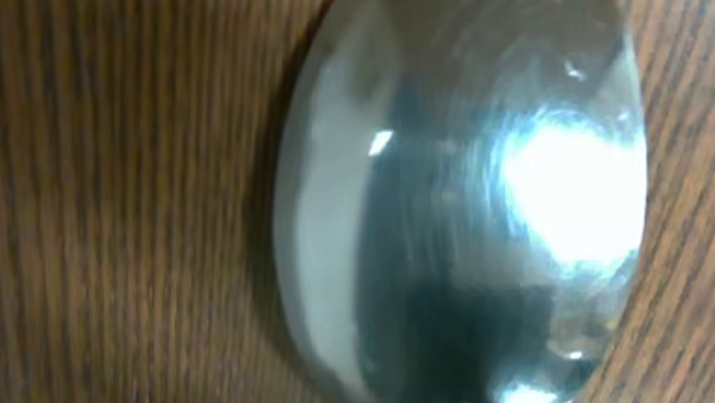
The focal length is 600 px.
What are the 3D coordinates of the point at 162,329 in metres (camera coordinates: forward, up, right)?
(0.090, -0.019, -0.028)

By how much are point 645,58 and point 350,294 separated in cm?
4.6

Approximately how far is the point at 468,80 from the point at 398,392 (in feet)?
0.141

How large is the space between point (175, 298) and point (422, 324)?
0.036 m

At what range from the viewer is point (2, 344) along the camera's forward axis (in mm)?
95

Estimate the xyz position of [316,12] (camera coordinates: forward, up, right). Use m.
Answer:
(0.071, 0.022, -0.004)

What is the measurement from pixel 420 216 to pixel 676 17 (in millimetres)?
37

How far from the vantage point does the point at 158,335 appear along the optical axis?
0.299ft

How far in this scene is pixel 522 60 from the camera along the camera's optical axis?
0.067 metres

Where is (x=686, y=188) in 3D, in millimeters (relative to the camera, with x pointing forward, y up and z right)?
(73, 2, 42)

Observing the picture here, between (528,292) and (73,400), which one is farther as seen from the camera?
(73,400)

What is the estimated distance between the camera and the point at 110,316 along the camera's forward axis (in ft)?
0.297

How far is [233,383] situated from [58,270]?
0.029 m

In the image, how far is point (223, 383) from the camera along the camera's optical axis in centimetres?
9.3

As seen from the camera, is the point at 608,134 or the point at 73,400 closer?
the point at 608,134

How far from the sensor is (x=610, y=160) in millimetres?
70

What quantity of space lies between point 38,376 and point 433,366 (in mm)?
61

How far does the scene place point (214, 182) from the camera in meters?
0.081

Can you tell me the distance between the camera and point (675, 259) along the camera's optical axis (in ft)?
0.251

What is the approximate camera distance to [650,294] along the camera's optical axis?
0.079 m
